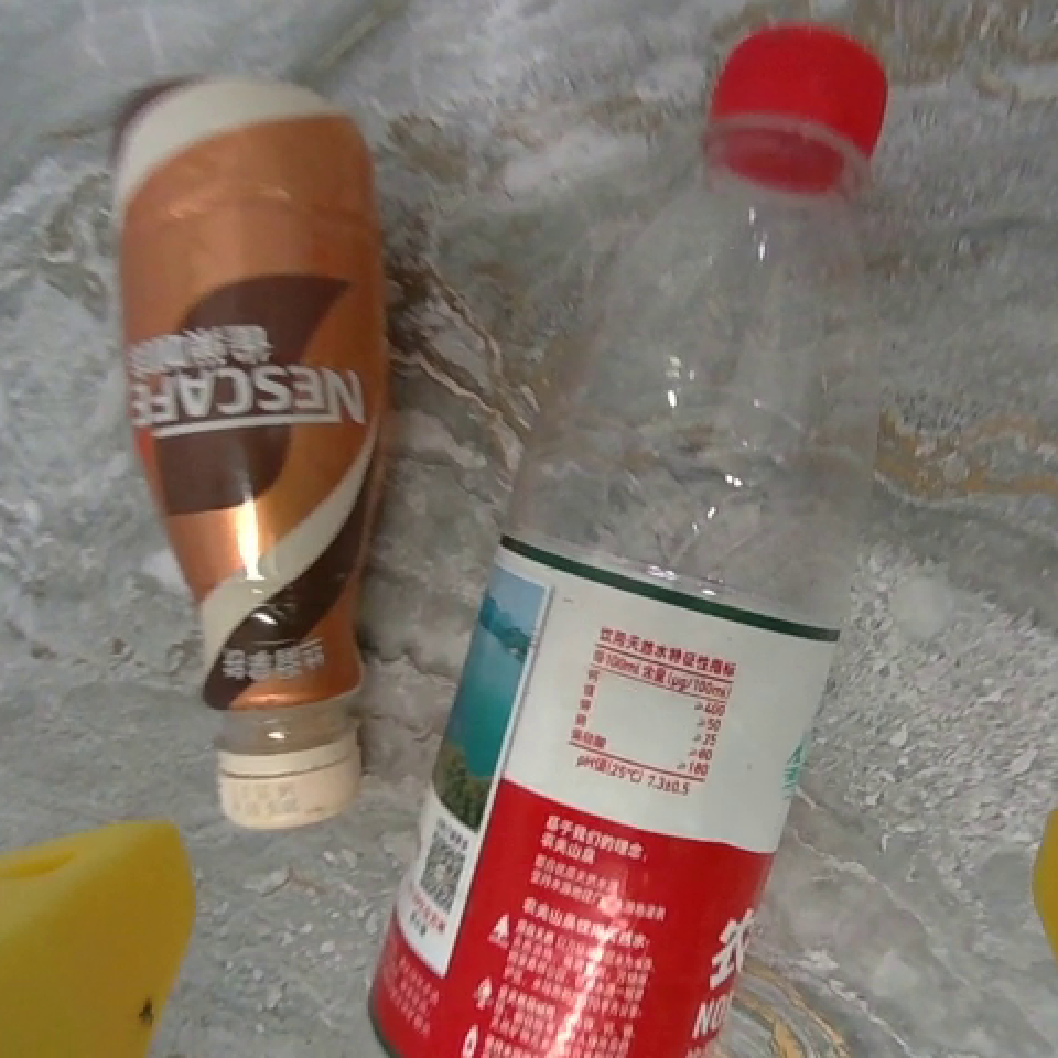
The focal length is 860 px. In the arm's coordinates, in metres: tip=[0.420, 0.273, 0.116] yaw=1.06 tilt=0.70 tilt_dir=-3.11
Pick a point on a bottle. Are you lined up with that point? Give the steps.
Bottle: at (642, 682)
Going straight down, the gripper lands at: (731, 792)
Gap right in the picture: about -0.010 m
Gap up in the picture: about 0.018 m
Picture right, in the arm's axes = (cos(yaw), sin(yaw)) = (cos(1.06), sin(1.06)) = (0.489, 0.872)
Picture up, in the arm's axes = (-sin(yaw), cos(yaw)) = (-0.872, 0.489)
Move = gap right * picture right + gap up * picture up = -0.010 * (0.489, 0.872) + 0.018 * (-0.872, 0.489) = (-0.021, 0.000) m
Target = tip + move = (0.420, 0.273) + (-0.021, 0.000) = (0.399, 0.273) m
Length of the move = sqrt((-0.021)^2 + 0.000^2) = 0.021 m
Lined up (within 0.02 m)? 0.021 >= 0.02, so no
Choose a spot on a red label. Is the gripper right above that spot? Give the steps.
Red label: at (605, 935)
Going straight down, the gripper lands at: (731, 792)
Gap right in the picture: about -0.019 m
Gap up in the picture: about -0.021 m
Picture right, in the arm's axes = (cos(yaw), sin(yaw)) = (cos(1.06), sin(1.06)) = (0.489, 0.872)
Picture up, in the arm's axes = (-sin(yaw), cos(yaw)) = (-0.872, 0.489)
Move = gap right * picture right + gap up * picture up = -0.019 * (0.489, 0.872) + (-0.021) * (-0.872, 0.489) = (0.009, -0.027) m
Target = tip + move = (0.420, 0.273) + (0.009, -0.027) = (0.429, 0.246) m
Length of the move = sqrt(0.009^2 + (-0.027)^2) = 0.028 m
Lined up (within 0.02 m)? 0.028 >= 0.02, so no
